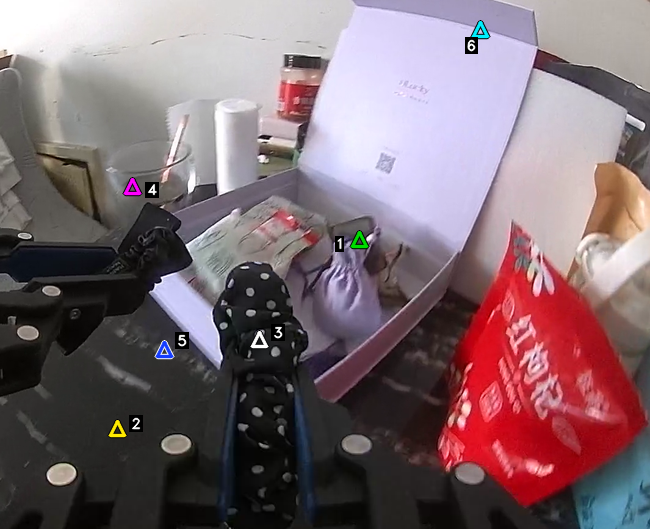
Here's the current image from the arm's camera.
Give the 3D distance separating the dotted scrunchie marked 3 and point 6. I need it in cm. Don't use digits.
thirty-eight centimetres
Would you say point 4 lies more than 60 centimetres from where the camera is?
no
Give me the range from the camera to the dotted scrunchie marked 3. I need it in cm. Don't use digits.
eleven centimetres
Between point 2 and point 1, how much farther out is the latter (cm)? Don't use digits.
eleven centimetres
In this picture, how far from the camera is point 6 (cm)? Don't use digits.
thirty-one centimetres
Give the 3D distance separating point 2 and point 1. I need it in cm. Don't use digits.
twenty-five centimetres
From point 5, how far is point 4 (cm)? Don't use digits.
fifteen centimetres
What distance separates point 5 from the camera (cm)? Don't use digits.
twenty-nine centimetres
